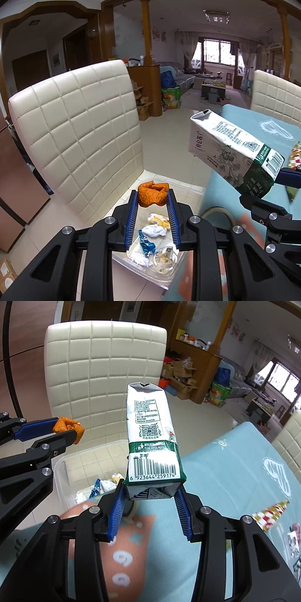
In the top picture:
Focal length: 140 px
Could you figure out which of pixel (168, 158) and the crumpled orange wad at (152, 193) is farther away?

Pixel (168, 158).

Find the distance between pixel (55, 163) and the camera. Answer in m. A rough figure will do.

It's 0.29m away.

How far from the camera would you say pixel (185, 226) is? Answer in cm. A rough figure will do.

7cm.

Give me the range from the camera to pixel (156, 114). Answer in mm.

Somewhere near 2338mm.

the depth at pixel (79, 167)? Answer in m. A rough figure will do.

Around 0.36m.

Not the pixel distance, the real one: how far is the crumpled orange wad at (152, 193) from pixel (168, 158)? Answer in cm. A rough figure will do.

Approximately 137cm.

